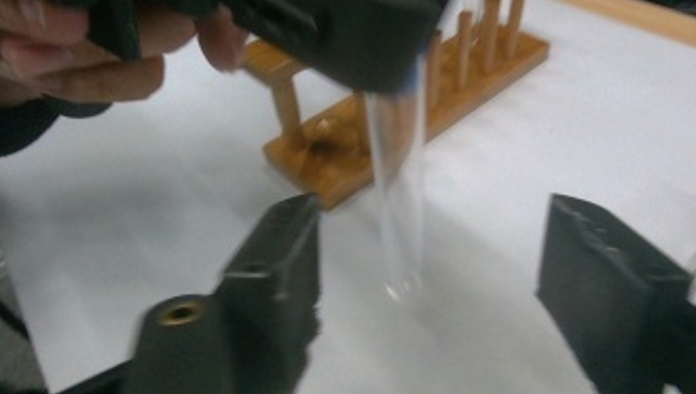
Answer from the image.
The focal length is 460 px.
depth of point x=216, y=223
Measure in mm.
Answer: Approximately 289mm.
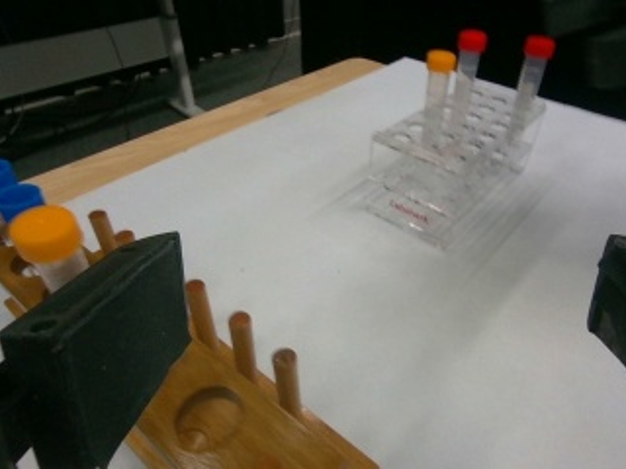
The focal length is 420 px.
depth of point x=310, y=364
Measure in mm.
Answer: Approximately 254mm.
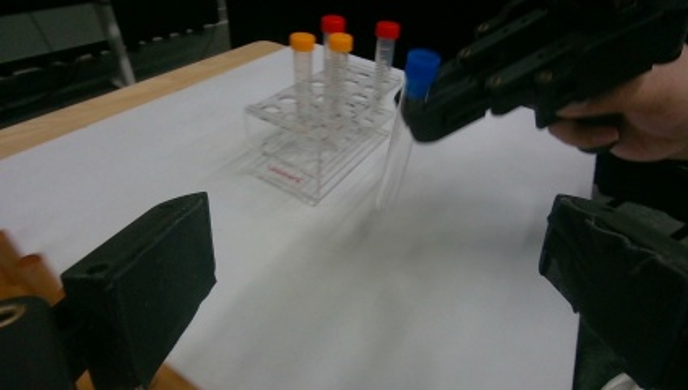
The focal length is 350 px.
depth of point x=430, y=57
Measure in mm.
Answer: Approximately 176mm.
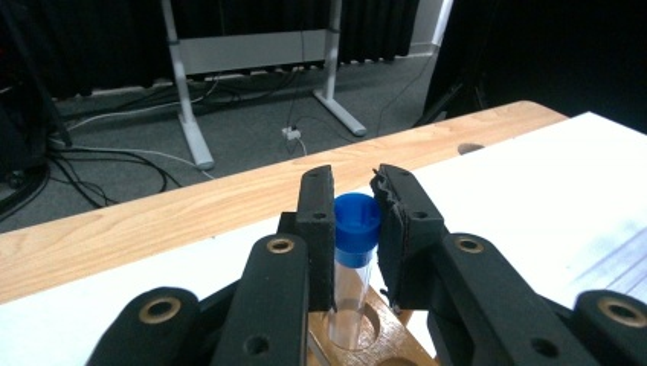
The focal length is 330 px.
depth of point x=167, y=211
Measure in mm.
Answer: Approximately 315mm.
